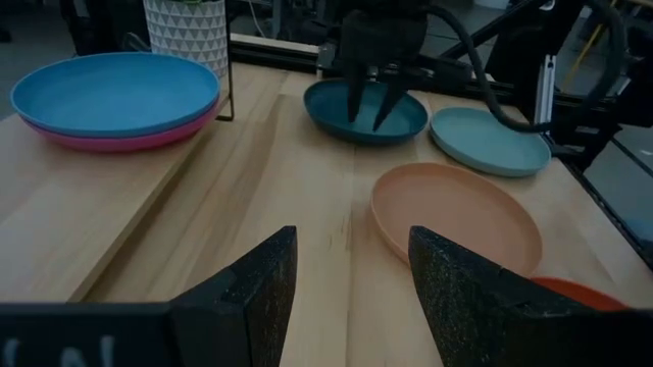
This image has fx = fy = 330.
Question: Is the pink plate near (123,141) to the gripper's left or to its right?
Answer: Left.

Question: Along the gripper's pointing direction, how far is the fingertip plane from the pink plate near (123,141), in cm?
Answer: 20.2 cm.

